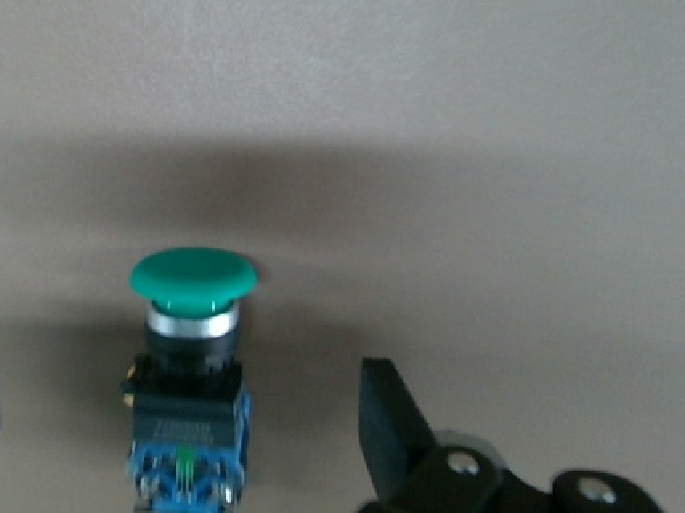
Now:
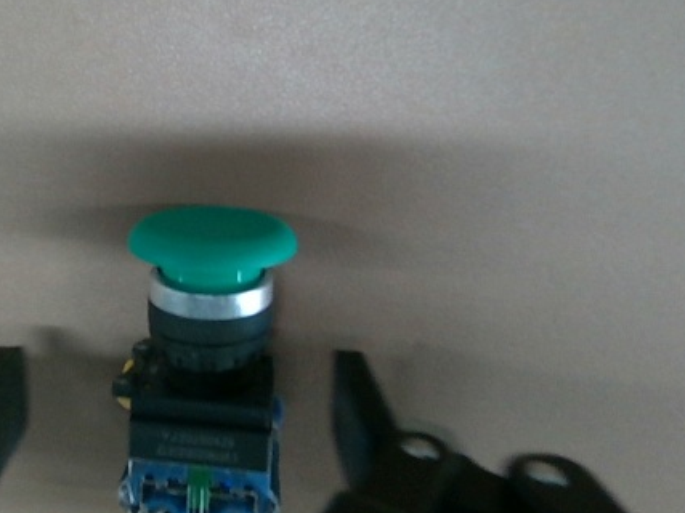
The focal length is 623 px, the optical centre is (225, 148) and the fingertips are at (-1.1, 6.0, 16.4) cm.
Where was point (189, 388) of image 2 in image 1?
[177, 388]
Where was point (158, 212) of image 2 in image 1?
[151, 253]
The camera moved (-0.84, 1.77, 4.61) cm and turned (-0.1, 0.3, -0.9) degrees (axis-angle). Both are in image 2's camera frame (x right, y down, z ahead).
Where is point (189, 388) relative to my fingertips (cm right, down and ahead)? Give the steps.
Same point in image 1: (177, 388)
Lens distortion: small
With the camera's turn undone = (177, 388) rotated by (0.1, -0.3, 0.9) degrees = (170, 386)
Disparity in x = 170 - 189 = -19 px
Pixels from centre = 170 - 225 = -55 px
Depth = (focal length × move right - pixels from centre × move ahead) / disparity = (623 × (-0.84) - (-55) × 4.61) / (-19) = (-523.32 - (-253.55)) / (-19) = -269.77 / (-19) = 14.2 cm
Right of the camera = (x - centre x) × depth / focal length = (189 - 225) × 14.2 / 623 = -0.8 cm
Down from the camera = (y - centre y) × depth / focal length = (388 - 148) × 14.2 / 623 = 5.5 cm
From the fingertips = (right, down, depth) - fingertips = (-0.8, 5.5, 14.2) - (-1.1, 6.0, 16.4) = (0.3, -0.5, -2.2) cm
Would closing now pinch that exact spot? yes
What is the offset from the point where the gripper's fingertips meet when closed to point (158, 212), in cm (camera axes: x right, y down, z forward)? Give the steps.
Same point in image 1: (151, 253)
Lens distortion: small
With the camera's turn undone = (151, 253) rotated by (0.1, -0.3, 0.9) degrees = (146, 251)
Disparity in y = 251 - 212 = 39 px
Pixels from centre = 251 - 148 = 103 px
Depth = (focal length × move down - pixels from centre × move ahead) / disparity = (623 × 1.77 - 103 × 4.61) / 39 = (1102.71 - 474.83) / 39 = 627.88 / 39 = 16.1 cm
Right of the camera = (x - centre x) × depth / focal length = (158 - 225) × 16.1 / 623 = -1.7 cm
Down from the camera = (y - centre y) × depth / focal length = (212 - 148) × 16.1 / 623 = 1.7 cm
From the fingertips = (right, down, depth) - fingertips = (-1.7, 1.7, 16.1) - (-1.1, 6.0, 16.4) = (-0.6, -4.3, -0.3) cm
Would closing now pinch that exact spot? no
